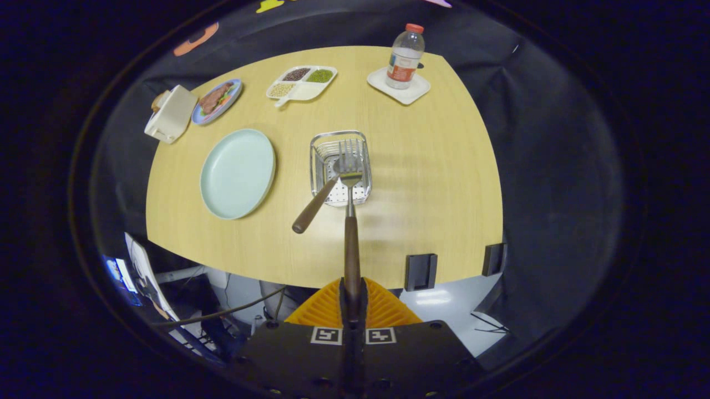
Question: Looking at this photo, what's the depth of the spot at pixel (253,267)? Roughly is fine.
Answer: 287 mm

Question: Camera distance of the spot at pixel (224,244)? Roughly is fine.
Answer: 292 mm

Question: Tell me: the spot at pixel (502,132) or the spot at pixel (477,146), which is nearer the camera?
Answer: the spot at pixel (477,146)

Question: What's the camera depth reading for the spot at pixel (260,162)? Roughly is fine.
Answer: 308 mm

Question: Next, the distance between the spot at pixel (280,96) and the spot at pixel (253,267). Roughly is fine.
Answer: 445 mm

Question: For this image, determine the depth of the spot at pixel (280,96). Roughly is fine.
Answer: 323 mm

